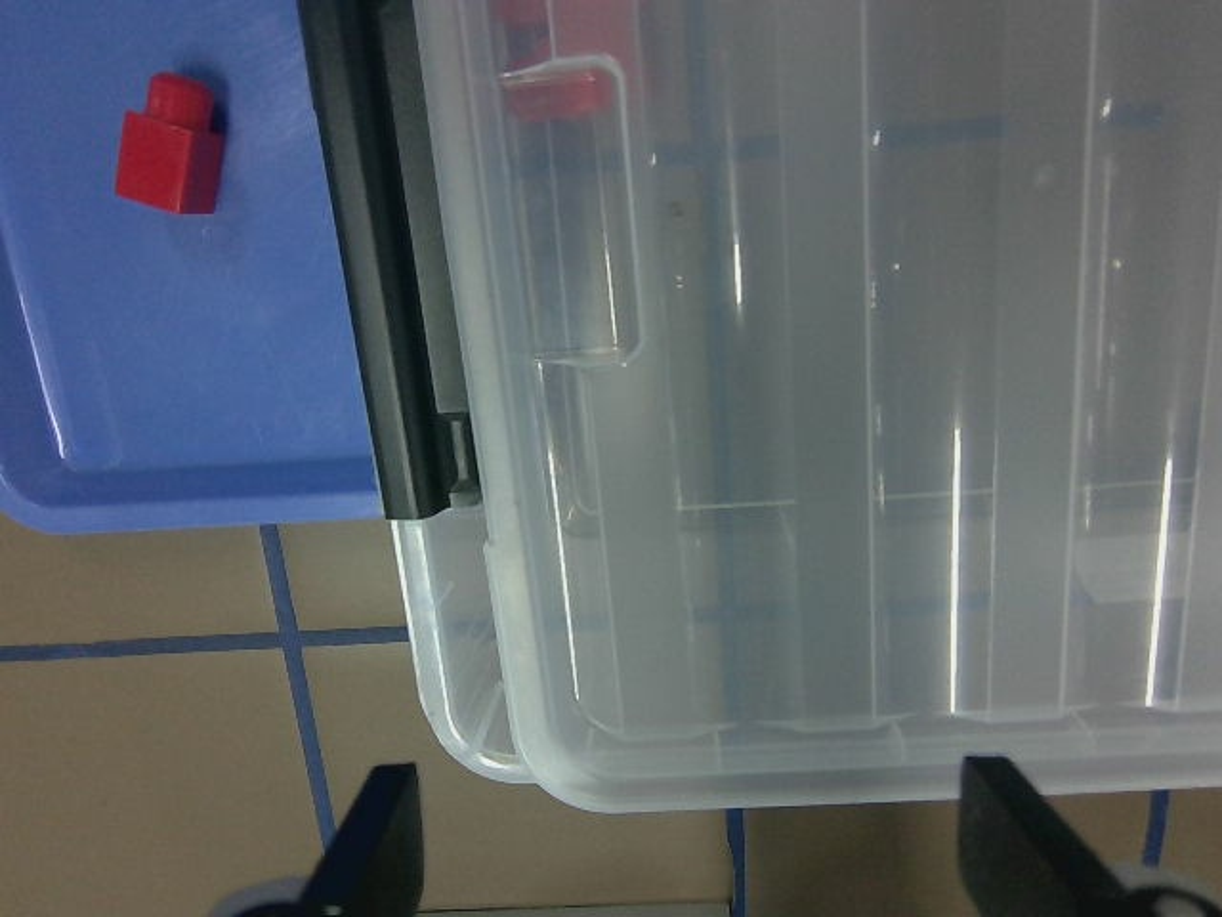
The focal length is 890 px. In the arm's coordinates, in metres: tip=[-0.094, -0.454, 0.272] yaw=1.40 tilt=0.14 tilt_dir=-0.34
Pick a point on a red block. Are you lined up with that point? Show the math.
Red block: at (168, 159)
Spot straight below the gripper: (658, 433)
Error right in the image ≈ -0.212 m
Error up in the image ≈ 0.130 m
Image right, in the arm's axes = (cos(yaw), sin(yaw)) = (cos(1.40), sin(1.40)) = (0.170, 0.985)
Image up, in the arm's axes = (-sin(yaw), cos(yaw)) = (-0.985, 0.170)
Move = error right · image right + error up · image up = -0.212 · (0.170, 0.985) + 0.130 · (-0.985, 0.170) = (-0.164, -0.187) m
Goal = tip + move = (-0.094, -0.454) + (-0.164, -0.187) = (-0.258, -0.641) m
Distance to move = √((-0.164)² + (-0.187)²) = 0.249 m
Lined up (within 0.02 m)? 0.249 ≥ 0.02, so no
